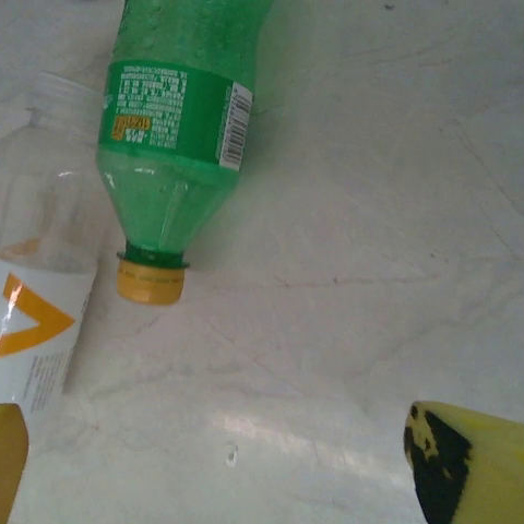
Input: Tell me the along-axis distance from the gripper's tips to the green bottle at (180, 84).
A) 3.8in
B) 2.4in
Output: A) 3.8in
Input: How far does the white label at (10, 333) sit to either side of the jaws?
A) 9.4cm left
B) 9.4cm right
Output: A) 9.4cm left
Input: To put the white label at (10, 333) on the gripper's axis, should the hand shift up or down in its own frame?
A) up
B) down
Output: B) down
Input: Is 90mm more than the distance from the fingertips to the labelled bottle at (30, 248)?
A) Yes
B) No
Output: B) No
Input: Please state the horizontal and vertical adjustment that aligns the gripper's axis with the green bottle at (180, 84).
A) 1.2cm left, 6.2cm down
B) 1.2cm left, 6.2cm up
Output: B) 1.2cm left, 6.2cm up
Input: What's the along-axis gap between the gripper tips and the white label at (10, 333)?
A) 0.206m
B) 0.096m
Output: B) 0.096m
